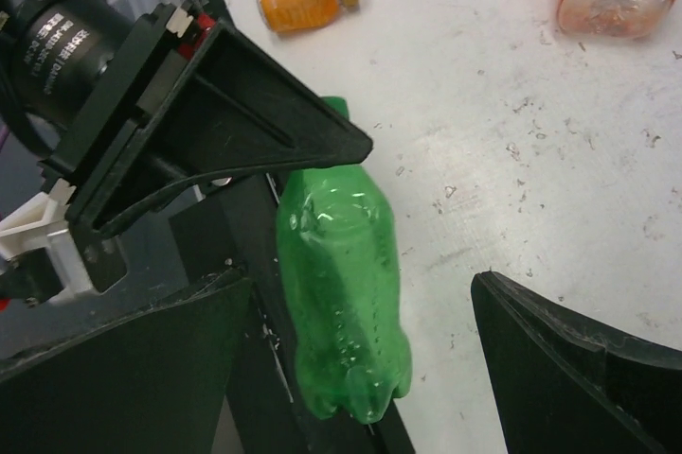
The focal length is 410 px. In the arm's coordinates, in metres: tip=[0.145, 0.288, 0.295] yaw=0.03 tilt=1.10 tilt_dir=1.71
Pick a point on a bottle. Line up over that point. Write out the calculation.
Bottle: at (337, 243)
Going straight down, the gripper lands at: (380, 285)
Offset right in the image ≈ -0.015 m
Offset up in the image ≈ 0.017 m
Image right, in the arm's axes = (cos(yaw), sin(yaw)) = (cos(0.03), sin(0.03)) = (1.000, 0.030)
Image up, in the arm's axes = (-sin(yaw), cos(yaw)) = (-0.030, 1.000)
Move = offset right × image right + offset up × image up = -0.015 × (1.000, 0.030) + 0.017 × (-0.030, 1.000) = (-0.016, 0.017) m
Goal = tip + move = (0.145, 0.288) + (-0.016, 0.017) = (0.129, 0.305) m
Length of the move = √((-0.016)² + 0.017²) = 0.023 m
Lined up already (within 0.02 m)? 0.023 ≥ 0.02, so no
